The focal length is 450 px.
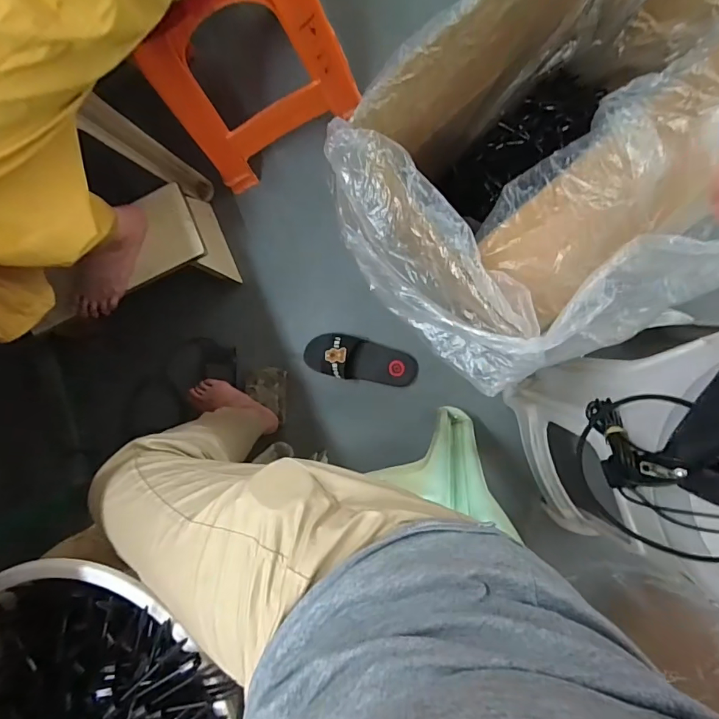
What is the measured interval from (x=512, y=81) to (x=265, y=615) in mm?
782

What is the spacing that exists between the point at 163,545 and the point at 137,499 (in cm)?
6.9

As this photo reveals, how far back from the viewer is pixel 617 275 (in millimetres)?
556

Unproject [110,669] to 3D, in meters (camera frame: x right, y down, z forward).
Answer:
(-0.242, 0.302, 0.438)

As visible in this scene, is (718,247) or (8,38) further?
(718,247)

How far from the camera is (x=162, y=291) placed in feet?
2.985

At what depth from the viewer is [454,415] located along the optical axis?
0.876m

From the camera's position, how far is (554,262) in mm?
538

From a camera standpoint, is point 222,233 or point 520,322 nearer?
point 520,322

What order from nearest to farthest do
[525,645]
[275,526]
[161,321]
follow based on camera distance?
1. [525,645]
2. [275,526]
3. [161,321]

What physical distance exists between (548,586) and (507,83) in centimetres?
69.7

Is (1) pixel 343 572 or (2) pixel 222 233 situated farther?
(2) pixel 222 233

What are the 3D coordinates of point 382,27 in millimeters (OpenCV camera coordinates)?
(52, -738, 1000)

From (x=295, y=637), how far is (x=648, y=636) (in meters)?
0.492

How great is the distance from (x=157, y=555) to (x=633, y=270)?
619 millimetres

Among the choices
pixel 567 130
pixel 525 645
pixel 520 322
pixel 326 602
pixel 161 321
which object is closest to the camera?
pixel 525 645

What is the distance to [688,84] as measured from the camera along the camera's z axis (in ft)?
1.606

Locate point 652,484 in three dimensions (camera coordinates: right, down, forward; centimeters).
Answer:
(30.0, 12.8, 46.2)

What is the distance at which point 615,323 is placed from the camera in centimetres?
58.5

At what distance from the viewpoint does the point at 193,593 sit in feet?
1.291

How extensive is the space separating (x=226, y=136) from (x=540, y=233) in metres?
0.607

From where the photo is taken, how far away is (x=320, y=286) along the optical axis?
3.335 feet

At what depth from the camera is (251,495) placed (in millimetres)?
380
